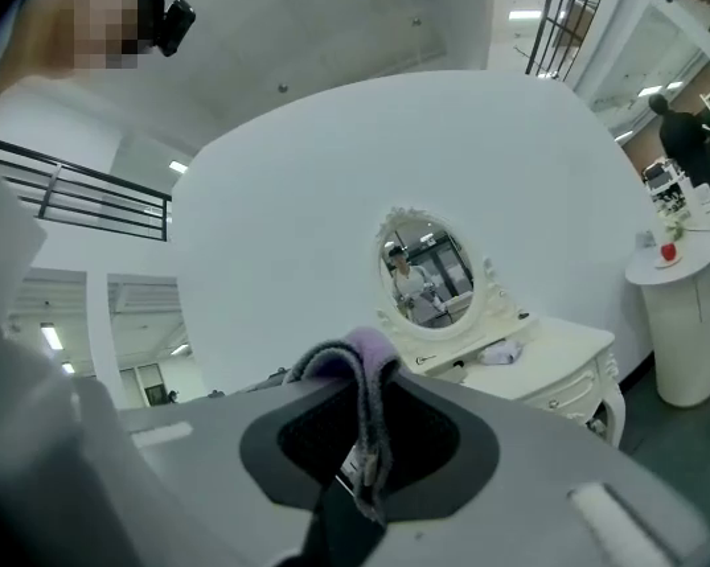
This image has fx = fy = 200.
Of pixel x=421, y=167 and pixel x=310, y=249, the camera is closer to pixel x=421, y=167.
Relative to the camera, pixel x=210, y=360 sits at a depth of 158 cm.
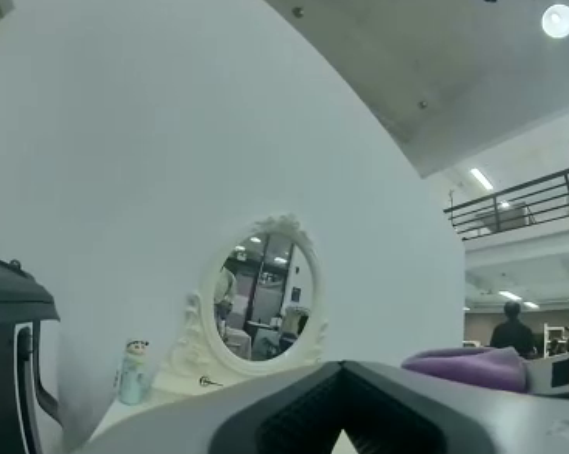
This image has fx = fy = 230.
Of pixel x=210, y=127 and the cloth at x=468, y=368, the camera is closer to the cloth at x=468, y=368.
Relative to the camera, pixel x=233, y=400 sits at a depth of 7 cm.
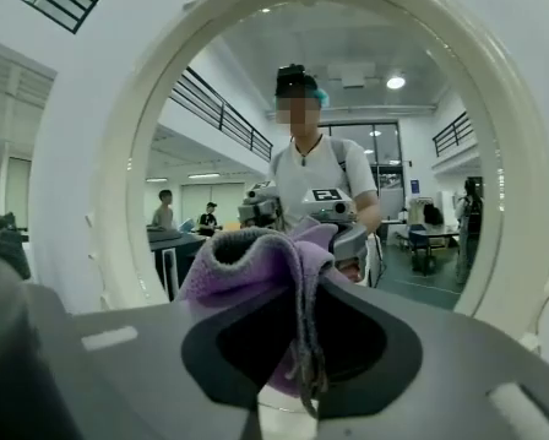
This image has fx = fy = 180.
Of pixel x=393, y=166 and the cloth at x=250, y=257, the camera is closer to the cloth at x=250, y=257.
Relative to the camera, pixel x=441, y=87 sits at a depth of 331 cm.
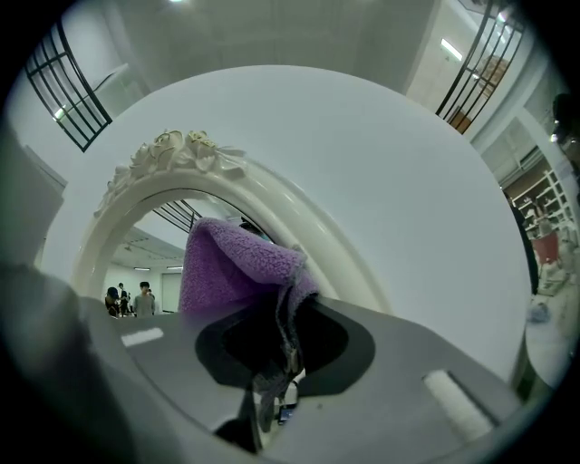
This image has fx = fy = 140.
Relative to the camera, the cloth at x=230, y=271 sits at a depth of 10 cm.
